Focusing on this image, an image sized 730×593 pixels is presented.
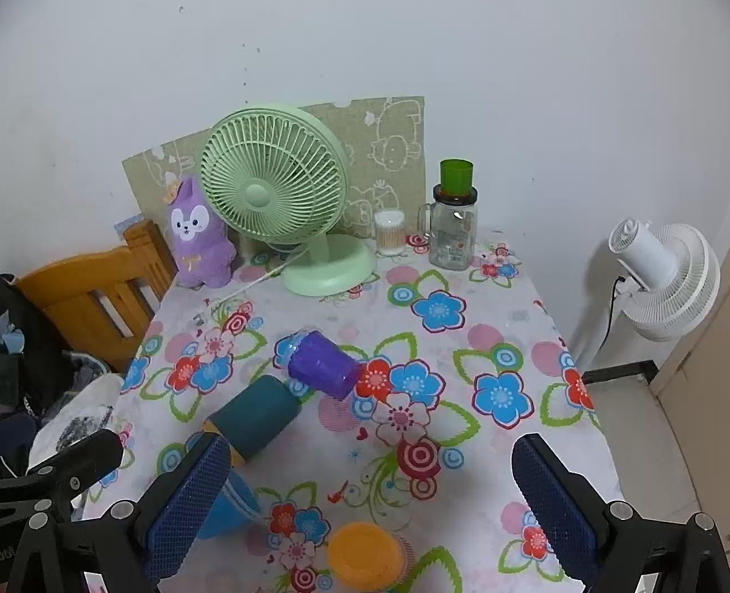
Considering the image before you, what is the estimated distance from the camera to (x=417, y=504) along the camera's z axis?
1.008 ft

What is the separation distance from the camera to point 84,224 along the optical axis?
0.62m

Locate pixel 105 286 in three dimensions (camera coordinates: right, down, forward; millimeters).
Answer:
(-652, -47, 689)

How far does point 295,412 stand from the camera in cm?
39.2

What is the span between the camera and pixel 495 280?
22.30 inches

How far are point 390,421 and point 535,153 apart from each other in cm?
57.6

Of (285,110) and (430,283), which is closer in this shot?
(285,110)

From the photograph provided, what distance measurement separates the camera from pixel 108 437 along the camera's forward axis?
0.367 feet

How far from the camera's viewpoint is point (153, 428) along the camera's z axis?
1.327 feet

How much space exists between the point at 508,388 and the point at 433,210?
307 millimetres

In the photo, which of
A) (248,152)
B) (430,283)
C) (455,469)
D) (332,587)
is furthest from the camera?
(430,283)

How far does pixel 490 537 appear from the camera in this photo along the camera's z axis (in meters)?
0.27

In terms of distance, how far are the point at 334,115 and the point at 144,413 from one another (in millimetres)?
582

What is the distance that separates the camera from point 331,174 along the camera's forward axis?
0.41 metres

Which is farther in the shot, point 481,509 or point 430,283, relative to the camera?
point 430,283

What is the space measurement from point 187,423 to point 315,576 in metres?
0.27

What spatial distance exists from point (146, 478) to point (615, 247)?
3.044ft

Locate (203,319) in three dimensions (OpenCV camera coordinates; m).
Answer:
(-0.290, 0.036, 0.572)

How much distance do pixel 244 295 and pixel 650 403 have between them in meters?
1.55

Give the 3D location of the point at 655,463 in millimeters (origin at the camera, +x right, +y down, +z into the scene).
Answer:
(1117, 590, 843)

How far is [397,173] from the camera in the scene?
62.6 centimetres

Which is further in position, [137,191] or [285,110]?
[137,191]

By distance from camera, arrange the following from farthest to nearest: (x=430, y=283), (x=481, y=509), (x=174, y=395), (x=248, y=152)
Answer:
1. (x=430, y=283)
2. (x=174, y=395)
3. (x=248, y=152)
4. (x=481, y=509)
